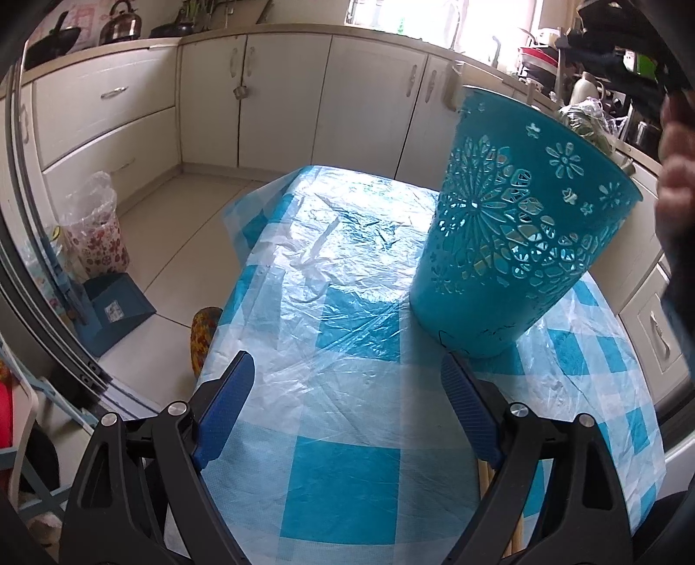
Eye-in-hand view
- As seen in the photo, which lies farther from the camera: the spot at (131,378) or the spot at (514,103)?
= spot at (131,378)
- How far into the scene is the tabletop near (348,478), counting from the camera in centimeters? Round it. Just the number. Write "absent" for anything that's not in the picture.
= 11
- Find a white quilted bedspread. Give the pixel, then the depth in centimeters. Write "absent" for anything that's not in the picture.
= absent
